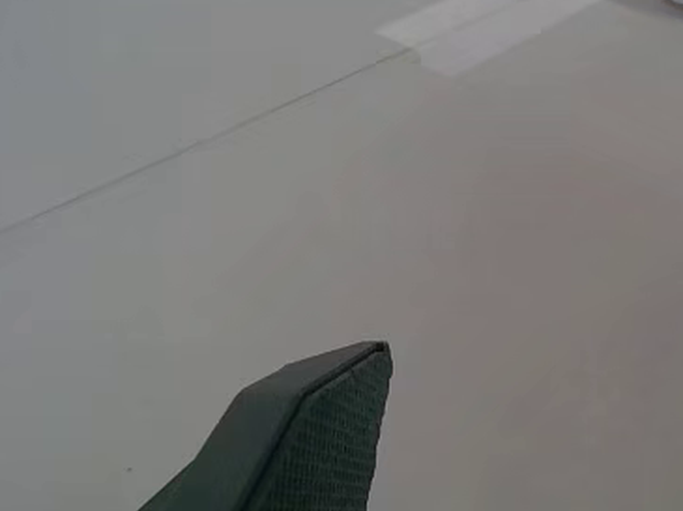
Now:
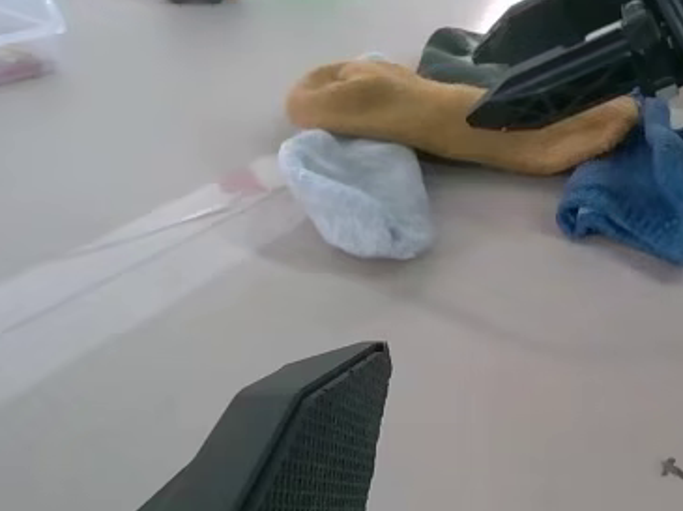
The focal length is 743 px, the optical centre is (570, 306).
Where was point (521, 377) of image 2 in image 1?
out of view
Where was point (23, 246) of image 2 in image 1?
out of view
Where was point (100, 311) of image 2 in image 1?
[507, 25]
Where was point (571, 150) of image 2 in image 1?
out of view
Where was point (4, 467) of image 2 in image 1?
[478, 105]
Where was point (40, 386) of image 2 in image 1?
[483, 65]
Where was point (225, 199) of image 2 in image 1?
out of view
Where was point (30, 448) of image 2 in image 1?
[490, 97]
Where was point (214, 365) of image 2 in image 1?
[594, 65]
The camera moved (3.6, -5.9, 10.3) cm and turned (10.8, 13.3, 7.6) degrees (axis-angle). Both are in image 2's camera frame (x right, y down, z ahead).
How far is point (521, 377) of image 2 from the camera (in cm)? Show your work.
Match in image 1: out of view, so can't triangulate
Depth ≈ 23.9 cm
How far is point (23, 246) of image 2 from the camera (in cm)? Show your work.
Match in image 1: out of view, so can't triangulate
Depth ≈ 28.3 cm
